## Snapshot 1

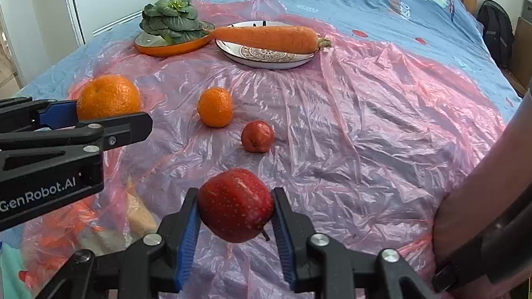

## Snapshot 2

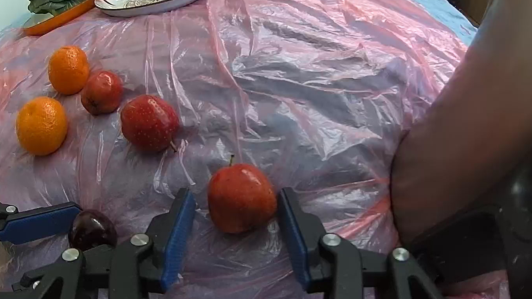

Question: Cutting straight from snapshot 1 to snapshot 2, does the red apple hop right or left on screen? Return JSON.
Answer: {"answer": "left"}

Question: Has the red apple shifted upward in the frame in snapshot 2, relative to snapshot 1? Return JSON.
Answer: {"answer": "yes"}

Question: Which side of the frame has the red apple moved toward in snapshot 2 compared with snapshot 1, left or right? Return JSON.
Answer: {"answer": "left"}

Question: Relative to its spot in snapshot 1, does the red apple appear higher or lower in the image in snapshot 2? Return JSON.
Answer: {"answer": "higher"}

